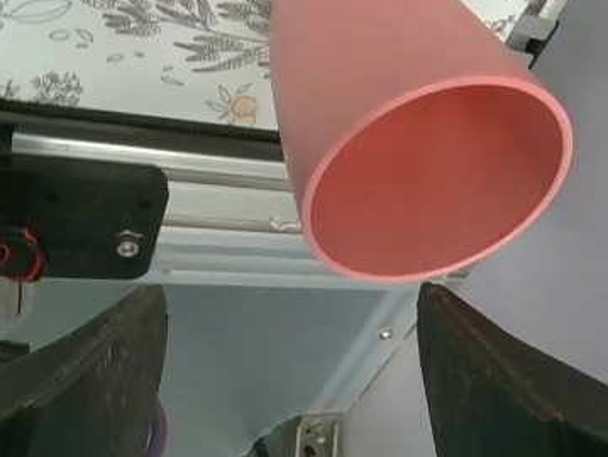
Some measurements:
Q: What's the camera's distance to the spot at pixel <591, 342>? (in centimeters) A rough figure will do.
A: About 31 centimeters.
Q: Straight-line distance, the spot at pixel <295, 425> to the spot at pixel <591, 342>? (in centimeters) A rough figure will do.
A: About 27 centimeters.
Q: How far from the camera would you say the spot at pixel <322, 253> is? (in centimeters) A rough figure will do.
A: About 19 centimeters.
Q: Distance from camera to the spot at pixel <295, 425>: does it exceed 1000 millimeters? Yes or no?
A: No.
